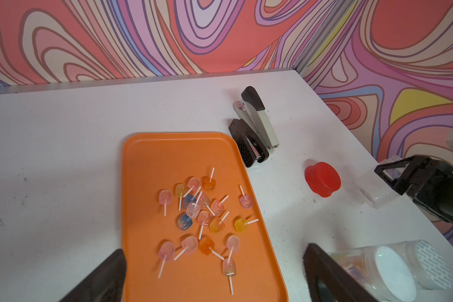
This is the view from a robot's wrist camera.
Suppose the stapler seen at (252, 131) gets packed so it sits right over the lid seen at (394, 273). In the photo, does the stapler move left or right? right
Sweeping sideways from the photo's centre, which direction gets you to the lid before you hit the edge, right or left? right
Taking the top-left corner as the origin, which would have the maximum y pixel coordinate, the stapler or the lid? the lid
